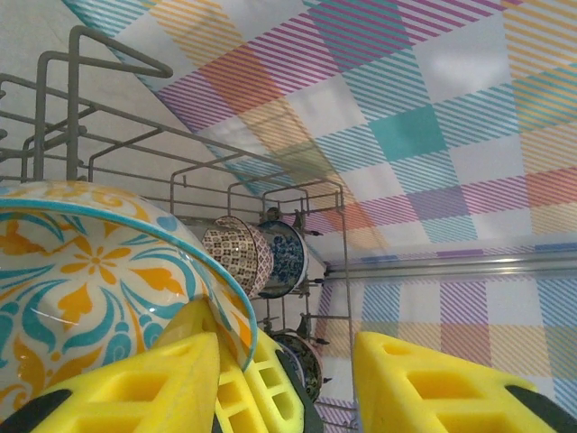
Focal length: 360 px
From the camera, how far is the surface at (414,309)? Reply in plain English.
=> Seen from the camera, the surface at (414,309) lies at a depth of 30.5 inches.
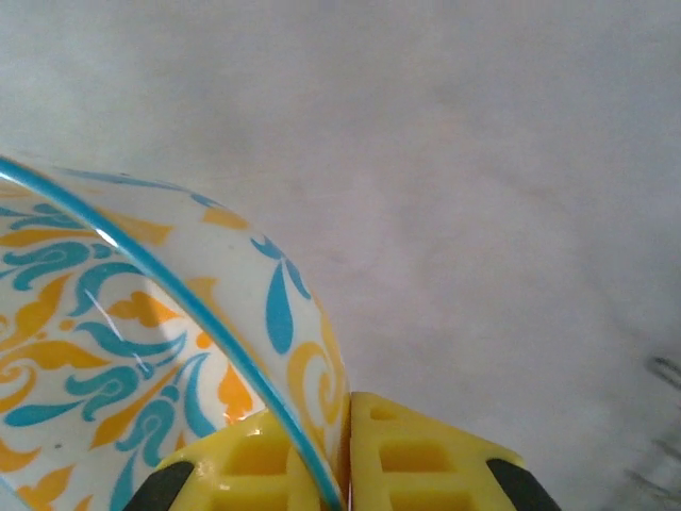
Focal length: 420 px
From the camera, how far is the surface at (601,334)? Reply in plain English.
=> Seen from the camera, the surface at (601,334) lies at a depth of 11.2 inches.
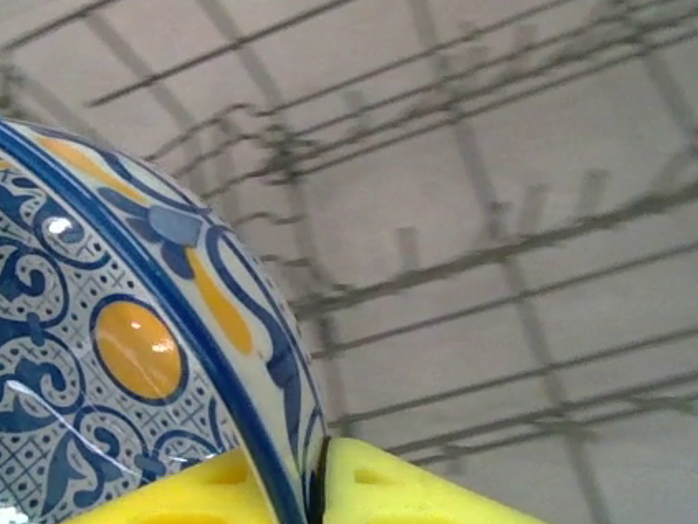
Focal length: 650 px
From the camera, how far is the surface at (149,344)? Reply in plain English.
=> Seen from the camera, the surface at (149,344) lies at a depth of 5.1 inches.
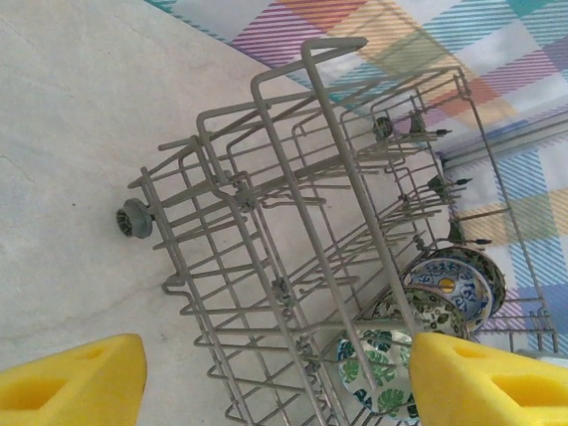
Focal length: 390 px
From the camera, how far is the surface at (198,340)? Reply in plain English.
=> Seen from the camera, the surface at (198,340) lies at a depth of 14.4 inches.
